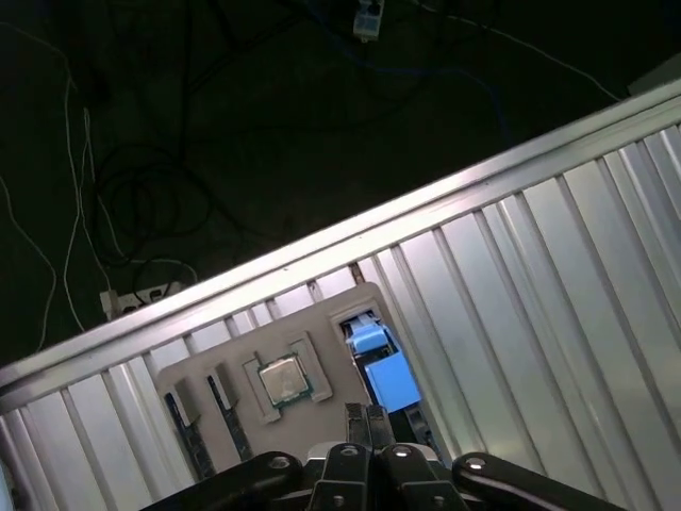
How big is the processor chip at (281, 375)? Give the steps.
Actual size ~ 3.5 cm
Endpoints: (275, 361), (292, 399)
Size in the image = sqrt((292 - 275)**2 + (399 - 361)**2) = 42 px
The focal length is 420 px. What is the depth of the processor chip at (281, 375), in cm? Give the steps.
Distance from the camera = focal length * actual size / size in the image = 420 * 3.5 / 42 = 35.0 cm
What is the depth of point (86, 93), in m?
1.210
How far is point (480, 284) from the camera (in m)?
0.369
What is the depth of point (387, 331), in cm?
22.4
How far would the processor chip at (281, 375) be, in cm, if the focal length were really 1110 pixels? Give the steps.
Distance from the camera = focal length * actual size / size in the image = 1110 * 3.5 / 42 = 92.5 cm
